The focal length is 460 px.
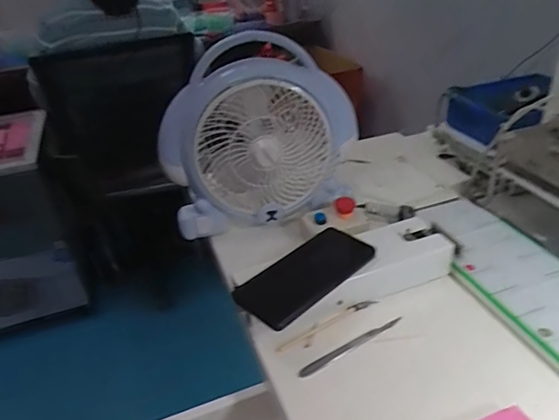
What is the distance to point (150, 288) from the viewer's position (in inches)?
62.40

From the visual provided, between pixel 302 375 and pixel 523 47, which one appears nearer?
pixel 302 375

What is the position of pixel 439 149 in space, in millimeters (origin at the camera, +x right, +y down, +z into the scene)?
(299, -113, 867)

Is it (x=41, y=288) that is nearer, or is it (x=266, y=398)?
(x=266, y=398)

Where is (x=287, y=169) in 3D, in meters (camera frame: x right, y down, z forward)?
(0.011, -0.056, 0.640)

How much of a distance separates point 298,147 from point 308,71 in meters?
0.102

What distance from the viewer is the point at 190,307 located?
63.66 inches

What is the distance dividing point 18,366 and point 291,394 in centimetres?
146.1

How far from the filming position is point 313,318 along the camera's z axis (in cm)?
51.6

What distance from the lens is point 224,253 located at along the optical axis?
69.9cm

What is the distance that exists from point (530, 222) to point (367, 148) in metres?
0.317

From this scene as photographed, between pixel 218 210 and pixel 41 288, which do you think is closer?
pixel 218 210

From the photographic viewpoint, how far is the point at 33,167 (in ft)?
4.343

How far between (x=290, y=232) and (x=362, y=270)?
0.197 metres

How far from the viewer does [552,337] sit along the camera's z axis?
18.45 inches

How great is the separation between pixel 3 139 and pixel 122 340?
799 millimetres

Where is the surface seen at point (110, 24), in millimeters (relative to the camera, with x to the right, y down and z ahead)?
(-473, -521, 1299)

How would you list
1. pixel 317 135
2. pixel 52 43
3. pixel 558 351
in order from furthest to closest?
pixel 52 43, pixel 317 135, pixel 558 351

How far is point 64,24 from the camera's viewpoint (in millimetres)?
1438

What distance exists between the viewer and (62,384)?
1.610 metres

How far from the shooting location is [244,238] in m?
0.690

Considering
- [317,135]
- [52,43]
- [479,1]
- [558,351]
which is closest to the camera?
[558,351]

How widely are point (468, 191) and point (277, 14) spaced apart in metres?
1.440
